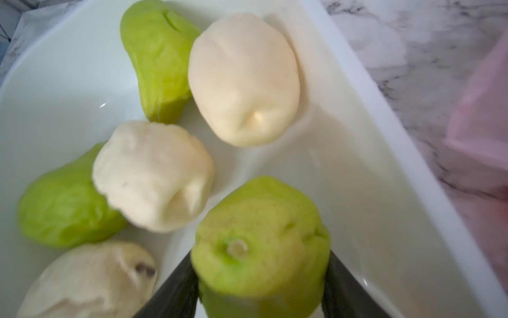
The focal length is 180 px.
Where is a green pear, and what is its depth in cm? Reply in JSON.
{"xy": [261, 242], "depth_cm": 6.6}
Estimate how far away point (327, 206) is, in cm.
12.9
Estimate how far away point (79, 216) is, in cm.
12.2
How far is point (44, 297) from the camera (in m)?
0.103
